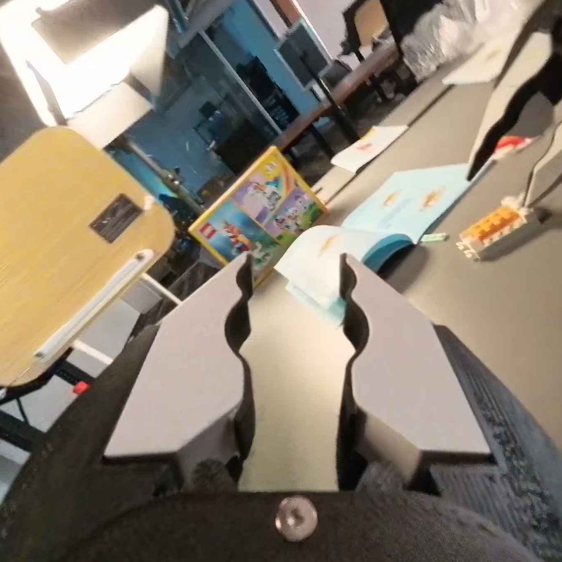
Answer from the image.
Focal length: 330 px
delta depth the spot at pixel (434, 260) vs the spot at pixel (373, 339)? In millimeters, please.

217 millimeters

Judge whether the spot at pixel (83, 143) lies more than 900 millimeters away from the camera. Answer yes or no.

no

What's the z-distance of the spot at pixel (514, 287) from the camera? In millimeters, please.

224 millimeters

